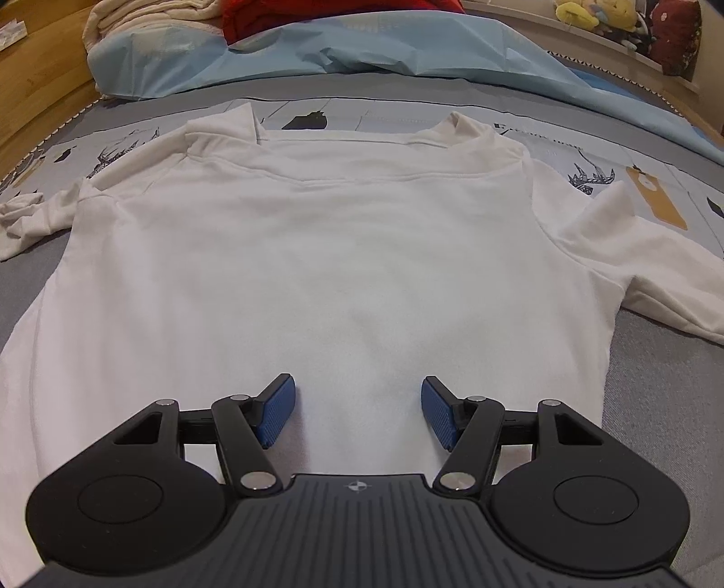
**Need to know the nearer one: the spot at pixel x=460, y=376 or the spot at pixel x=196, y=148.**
The spot at pixel x=460, y=376.

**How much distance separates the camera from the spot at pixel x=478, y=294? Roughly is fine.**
199 mm.

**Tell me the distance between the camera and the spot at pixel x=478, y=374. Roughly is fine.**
166 mm.

